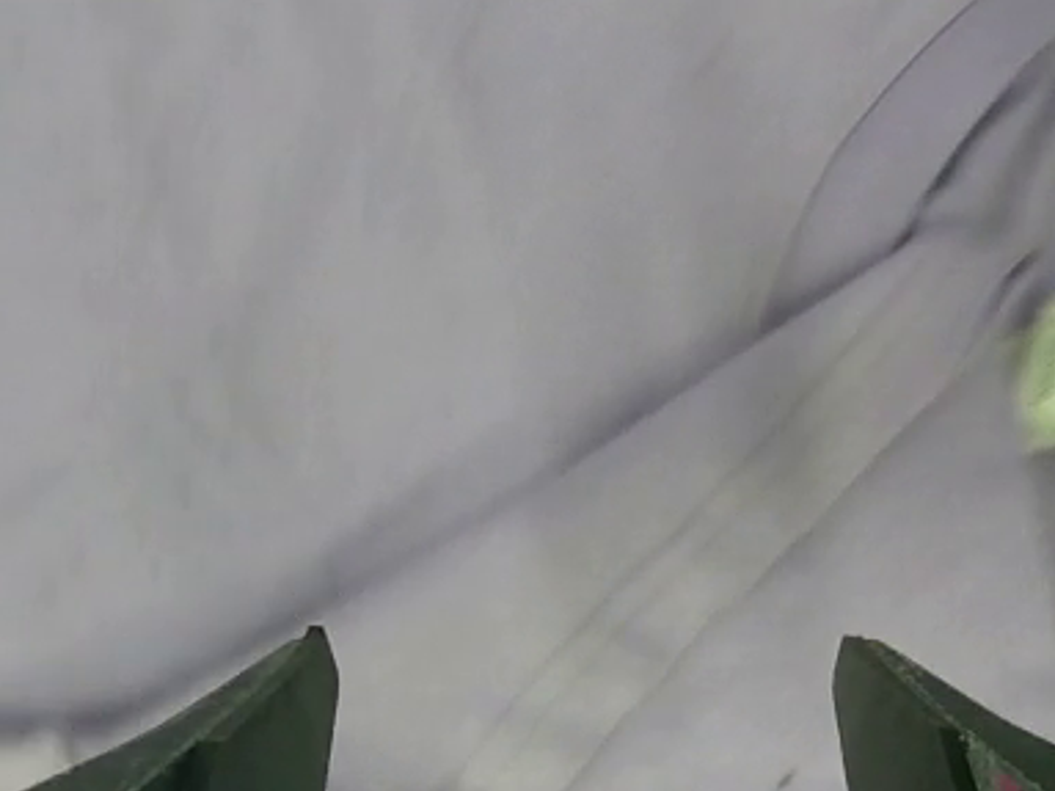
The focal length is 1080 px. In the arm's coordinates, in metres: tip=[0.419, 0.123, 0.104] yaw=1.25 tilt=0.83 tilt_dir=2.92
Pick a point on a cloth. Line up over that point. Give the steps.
Cloth: at (497, 263)
Where the gripper would land: (630, 594)
Offset right in the image ≈ -0.028 m
Offset up in the image ≈ 0.071 m
Image right, in the arm's axes = (cos(yaw), sin(yaw)) = (cos(1.25), sin(1.25)) = (0.315, 0.949)
Image up, in the arm's axes = (-sin(yaw), cos(yaw)) = (-0.949, 0.315)
Move = offset right × image right + offset up × image up = -0.028 × (0.315, 0.949) + 0.071 × (-0.949, 0.315) = (-0.076, -0.004) m
Target = tip + move = (0.419, 0.123) + (-0.076, -0.004) = (0.343, 0.119) m
Length of the move = √((-0.076)² + (-0.004)²) = 0.076 m
Lined up before the move (within 0.02 m)? 0.076 ≥ 0.02, so no
